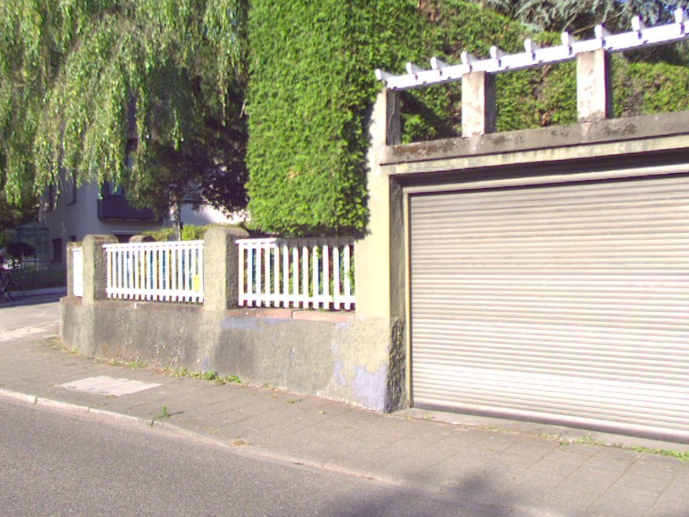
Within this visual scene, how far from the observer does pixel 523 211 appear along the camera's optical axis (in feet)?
23.5

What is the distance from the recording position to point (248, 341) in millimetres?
8622

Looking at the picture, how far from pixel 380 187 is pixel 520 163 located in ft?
4.83

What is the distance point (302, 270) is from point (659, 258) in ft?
12.3

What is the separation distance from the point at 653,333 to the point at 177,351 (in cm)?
551

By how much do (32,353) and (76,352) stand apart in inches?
57.1

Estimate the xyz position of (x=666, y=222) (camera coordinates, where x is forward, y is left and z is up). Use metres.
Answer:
(6.54, -2.70, 0.30)

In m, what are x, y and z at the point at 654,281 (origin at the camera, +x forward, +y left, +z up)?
(6.57, -2.61, -0.19)

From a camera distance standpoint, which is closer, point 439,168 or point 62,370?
point 439,168

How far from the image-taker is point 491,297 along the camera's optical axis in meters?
7.42

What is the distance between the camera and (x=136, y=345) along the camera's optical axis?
990 centimetres

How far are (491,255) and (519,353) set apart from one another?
0.96 meters

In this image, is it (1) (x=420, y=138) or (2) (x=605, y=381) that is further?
(1) (x=420, y=138)

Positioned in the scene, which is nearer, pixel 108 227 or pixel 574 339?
pixel 574 339

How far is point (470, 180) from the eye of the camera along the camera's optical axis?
7.36m

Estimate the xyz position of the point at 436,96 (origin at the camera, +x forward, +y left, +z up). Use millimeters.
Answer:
(8326, -1008, 1752)

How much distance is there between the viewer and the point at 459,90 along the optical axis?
854cm

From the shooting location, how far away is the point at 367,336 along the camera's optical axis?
768cm

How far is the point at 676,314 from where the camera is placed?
6.44 meters

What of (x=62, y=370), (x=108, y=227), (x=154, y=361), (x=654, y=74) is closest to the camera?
(x=154, y=361)

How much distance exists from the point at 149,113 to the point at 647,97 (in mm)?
7233

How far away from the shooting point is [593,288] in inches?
270

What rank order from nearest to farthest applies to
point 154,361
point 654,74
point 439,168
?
point 439,168 → point 154,361 → point 654,74
